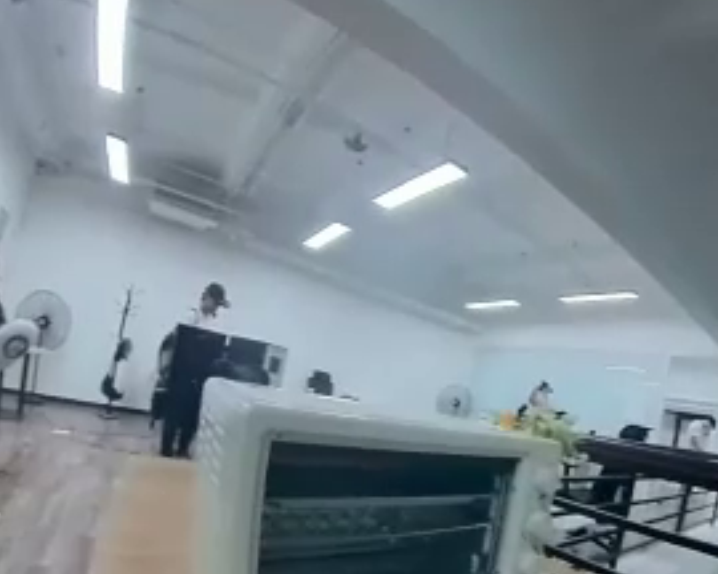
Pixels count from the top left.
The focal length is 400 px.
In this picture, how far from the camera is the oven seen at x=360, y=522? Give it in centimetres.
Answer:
39 cm
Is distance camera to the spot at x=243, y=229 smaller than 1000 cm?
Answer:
yes
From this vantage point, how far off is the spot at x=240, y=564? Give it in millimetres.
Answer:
297 mm
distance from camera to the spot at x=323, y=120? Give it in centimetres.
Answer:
417 cm
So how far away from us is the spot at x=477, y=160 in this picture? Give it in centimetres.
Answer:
396 cm
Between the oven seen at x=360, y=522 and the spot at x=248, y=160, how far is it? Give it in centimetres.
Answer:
521 cm
